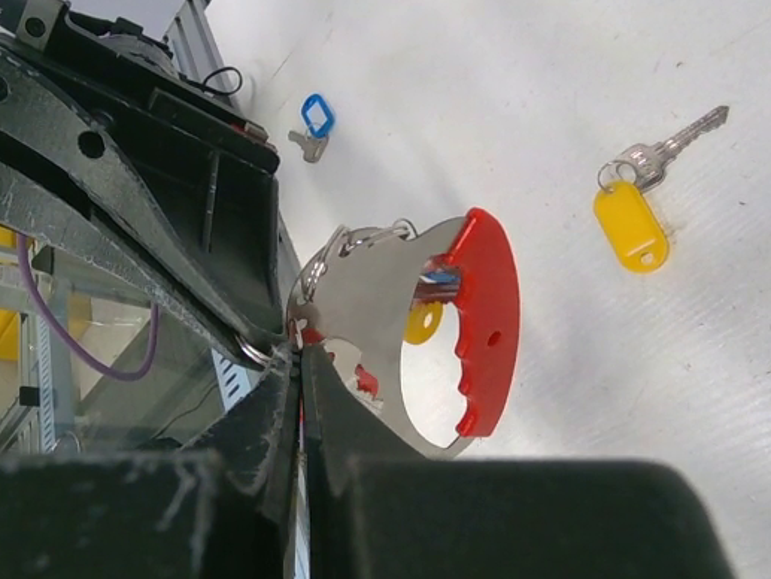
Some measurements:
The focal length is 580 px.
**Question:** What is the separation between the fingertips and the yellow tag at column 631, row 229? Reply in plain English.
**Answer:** Around 19.7 cm to the yellow tag at column 631, row 229.

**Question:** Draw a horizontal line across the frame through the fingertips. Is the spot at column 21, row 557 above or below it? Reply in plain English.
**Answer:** The spot at column 21, row 557 appears below the fingertips in the frame.

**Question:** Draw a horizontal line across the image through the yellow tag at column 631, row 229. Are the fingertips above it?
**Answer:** No.

